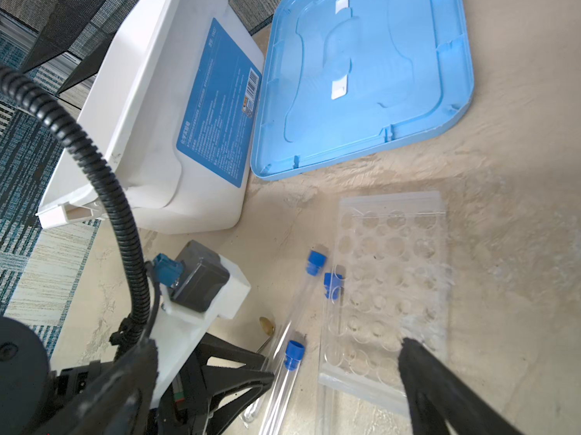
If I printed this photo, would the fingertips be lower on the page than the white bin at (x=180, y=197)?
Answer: Yes.
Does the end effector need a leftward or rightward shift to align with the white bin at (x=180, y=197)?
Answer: Left.
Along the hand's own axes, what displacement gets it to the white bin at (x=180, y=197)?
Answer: Left by 10.0 cm, then down by 2.7 cm, then forward by 19.1 cm.
